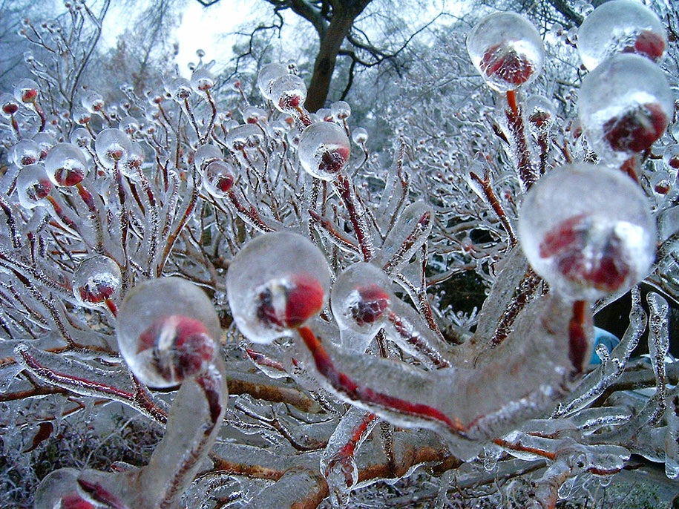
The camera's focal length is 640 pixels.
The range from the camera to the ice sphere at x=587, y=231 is 7.7 centimeters.
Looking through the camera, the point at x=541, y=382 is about 9.3 centimeters away.
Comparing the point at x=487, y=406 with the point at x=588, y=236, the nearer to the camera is the point at x=588, y=236.
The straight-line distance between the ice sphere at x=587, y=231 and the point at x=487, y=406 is 3.6 centimeters.
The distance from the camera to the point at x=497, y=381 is 9.9 centimeters.
